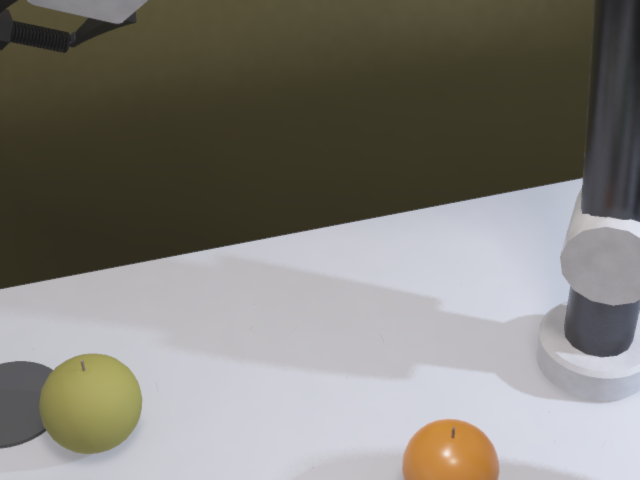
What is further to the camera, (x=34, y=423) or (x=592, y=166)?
(x=34, y=423)

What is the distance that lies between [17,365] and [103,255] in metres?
0.388

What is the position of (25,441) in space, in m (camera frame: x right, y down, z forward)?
(-0.246, 0.169, 0.909)

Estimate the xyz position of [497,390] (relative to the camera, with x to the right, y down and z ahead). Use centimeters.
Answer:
(15.4, 13.1, 94.6)

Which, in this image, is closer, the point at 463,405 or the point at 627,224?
the point at 627,224

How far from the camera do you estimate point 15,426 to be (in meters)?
0.919

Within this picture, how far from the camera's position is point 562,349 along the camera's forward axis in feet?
3.065

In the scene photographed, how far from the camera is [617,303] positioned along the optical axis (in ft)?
2.853

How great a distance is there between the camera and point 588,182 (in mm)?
840

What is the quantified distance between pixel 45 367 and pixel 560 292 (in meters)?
0.487

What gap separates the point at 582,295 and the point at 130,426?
15.16 inches

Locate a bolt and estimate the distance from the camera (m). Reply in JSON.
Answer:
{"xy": [31, 35], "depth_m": 0.960}

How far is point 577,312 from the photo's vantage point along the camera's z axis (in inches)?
35.98

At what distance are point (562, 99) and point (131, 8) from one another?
699 millimetres

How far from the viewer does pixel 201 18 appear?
1.198 meters

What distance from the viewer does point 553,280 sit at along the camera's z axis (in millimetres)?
1059

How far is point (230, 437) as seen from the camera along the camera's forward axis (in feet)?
2.985

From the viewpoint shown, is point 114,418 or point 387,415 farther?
point 387,415
